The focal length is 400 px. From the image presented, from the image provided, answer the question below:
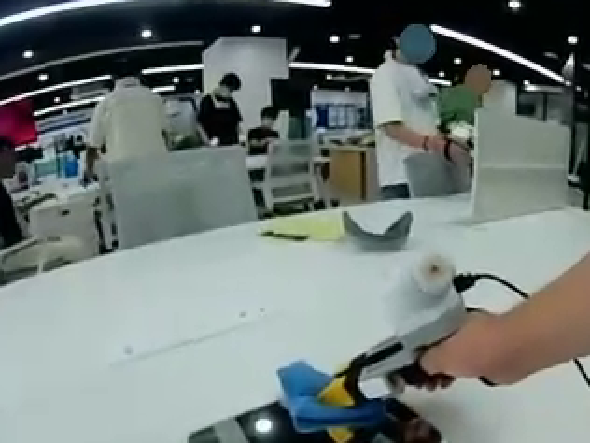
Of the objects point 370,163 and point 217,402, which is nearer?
point 217,402

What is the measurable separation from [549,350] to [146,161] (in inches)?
46.26

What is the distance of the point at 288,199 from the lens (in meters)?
3.321

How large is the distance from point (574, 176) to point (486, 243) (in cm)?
139.0

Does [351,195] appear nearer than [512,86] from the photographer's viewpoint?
Yes

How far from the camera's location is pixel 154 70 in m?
6.315

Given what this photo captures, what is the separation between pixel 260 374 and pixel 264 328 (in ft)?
0.409

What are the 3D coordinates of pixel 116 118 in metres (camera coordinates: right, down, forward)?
(-0.901, -0.571, 1.857)

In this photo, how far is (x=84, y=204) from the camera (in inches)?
100.77

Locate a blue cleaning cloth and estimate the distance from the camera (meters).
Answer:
(310, 382), 0.413 meters

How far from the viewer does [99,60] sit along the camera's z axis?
5633mm

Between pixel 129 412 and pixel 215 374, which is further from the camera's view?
pixel 215 374

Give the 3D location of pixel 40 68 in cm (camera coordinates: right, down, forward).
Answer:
(-383.4, -262.6, 487.8)

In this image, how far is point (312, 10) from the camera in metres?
5.091

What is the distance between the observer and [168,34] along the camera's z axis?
532.3 centimetres

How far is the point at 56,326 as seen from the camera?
647mm

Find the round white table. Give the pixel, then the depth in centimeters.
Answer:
(116, 402), 42.8 centimeters

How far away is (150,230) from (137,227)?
1.69 inches

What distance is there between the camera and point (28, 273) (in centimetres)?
182.4
